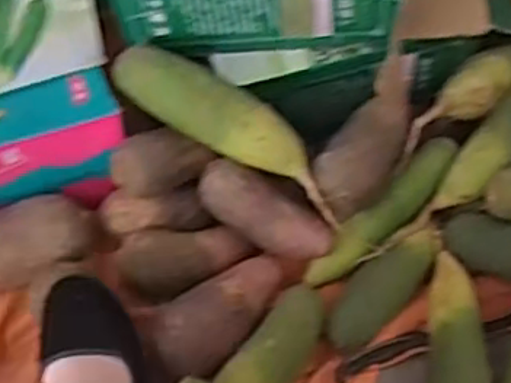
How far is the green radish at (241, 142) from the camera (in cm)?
77.6
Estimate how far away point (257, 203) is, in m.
0.766
